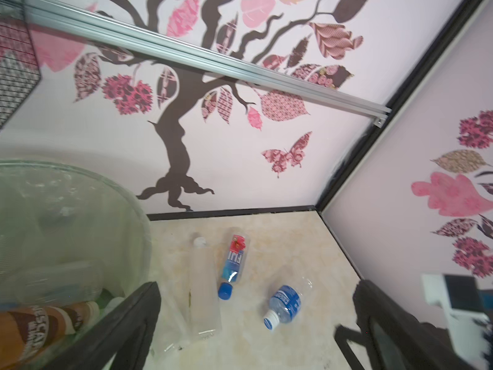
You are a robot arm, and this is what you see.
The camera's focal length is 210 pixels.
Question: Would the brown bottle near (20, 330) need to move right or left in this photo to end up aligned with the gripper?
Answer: right

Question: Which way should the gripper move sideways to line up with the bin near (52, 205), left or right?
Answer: left

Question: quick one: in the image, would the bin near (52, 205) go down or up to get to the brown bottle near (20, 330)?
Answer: down

